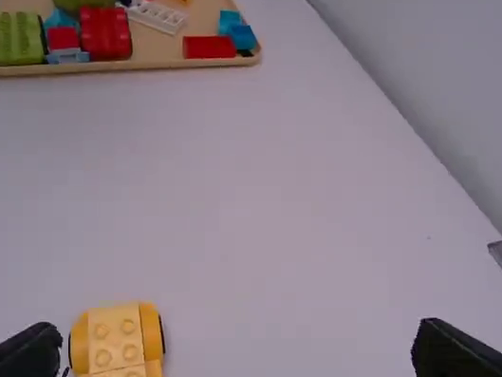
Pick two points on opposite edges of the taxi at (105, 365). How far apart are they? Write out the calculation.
Actual span ~ 5.6 cm
Edges: (70, 365), (163, 365)
Apparent span = 163 - 70 = 93 px
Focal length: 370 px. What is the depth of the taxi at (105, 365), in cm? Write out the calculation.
Depth = focal length * actual span / apparent span = 370 * 5.6 / 93 = 22.3 cm
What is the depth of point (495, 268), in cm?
36.2
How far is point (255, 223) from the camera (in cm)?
34.6
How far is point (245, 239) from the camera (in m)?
0.334
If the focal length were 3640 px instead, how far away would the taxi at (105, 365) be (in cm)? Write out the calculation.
Depth = focal length * actual span / apparent span = 3640 * 5.6 / 93 = 219.2 cm
